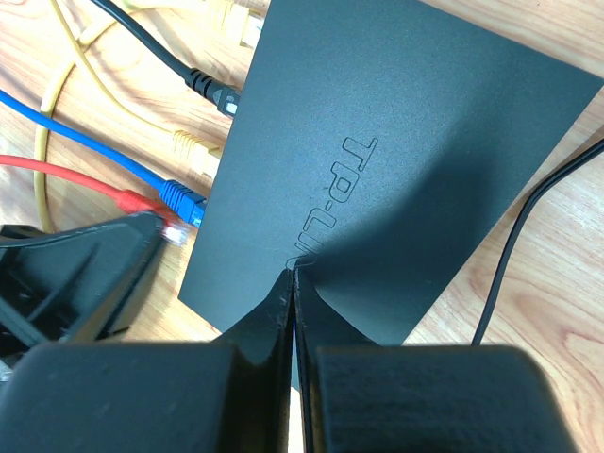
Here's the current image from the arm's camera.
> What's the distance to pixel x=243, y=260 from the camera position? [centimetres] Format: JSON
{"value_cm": 16}
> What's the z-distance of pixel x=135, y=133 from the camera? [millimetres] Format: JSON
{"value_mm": 198}
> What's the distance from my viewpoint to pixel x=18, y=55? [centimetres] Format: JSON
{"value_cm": 22}
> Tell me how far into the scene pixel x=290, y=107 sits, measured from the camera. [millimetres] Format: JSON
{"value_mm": 128}
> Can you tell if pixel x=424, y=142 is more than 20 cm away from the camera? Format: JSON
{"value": false}
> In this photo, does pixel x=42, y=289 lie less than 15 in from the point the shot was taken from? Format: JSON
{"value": true}
